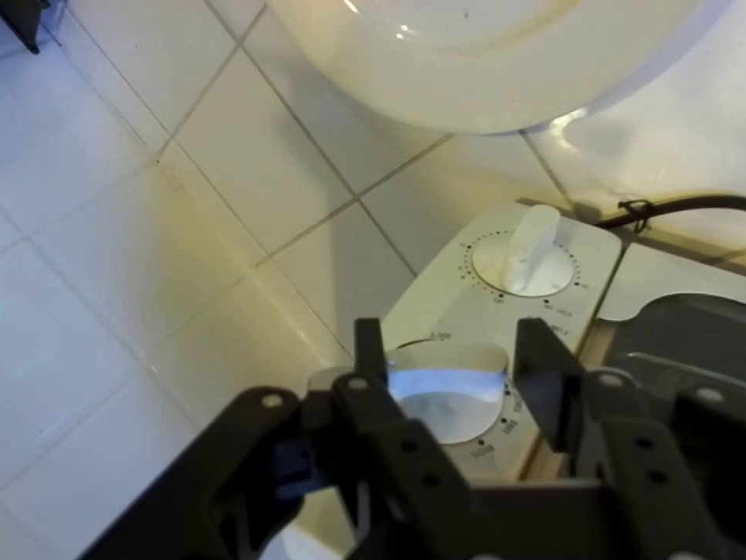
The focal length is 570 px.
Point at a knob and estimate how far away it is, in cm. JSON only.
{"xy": [523, 263], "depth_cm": 21.4}
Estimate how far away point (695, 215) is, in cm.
24.7
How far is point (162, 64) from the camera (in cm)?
37.7
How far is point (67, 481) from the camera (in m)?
0.36
